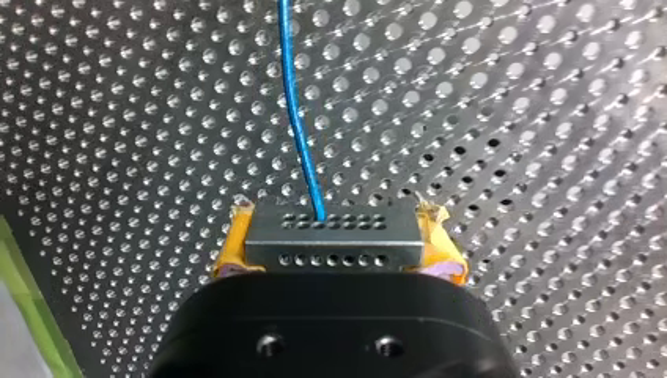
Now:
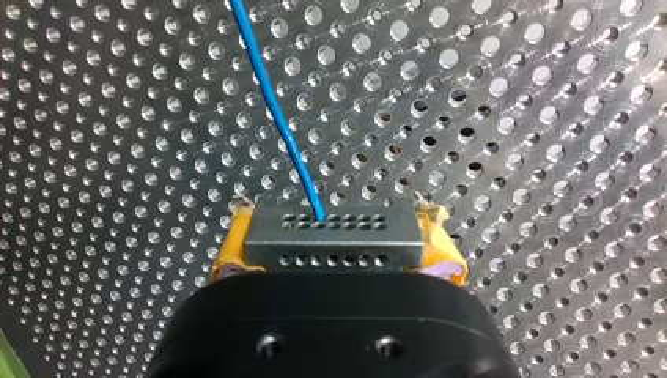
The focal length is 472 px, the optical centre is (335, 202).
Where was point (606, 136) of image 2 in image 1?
[614, 148]
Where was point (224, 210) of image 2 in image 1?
hidden
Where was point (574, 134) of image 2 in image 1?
[587, 147]
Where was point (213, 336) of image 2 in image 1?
on the gripper
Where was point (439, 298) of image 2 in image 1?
on the gripper
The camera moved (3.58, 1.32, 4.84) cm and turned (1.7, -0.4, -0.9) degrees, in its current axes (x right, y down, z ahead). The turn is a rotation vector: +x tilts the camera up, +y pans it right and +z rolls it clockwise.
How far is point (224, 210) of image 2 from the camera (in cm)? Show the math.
In image 1: hidden, so can't triangulate
Depth ≈ 30.8 cm
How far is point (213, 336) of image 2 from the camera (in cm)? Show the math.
In image 1: it moves with the camera, so can't triangulate
Depth ≈ 7.5 cm
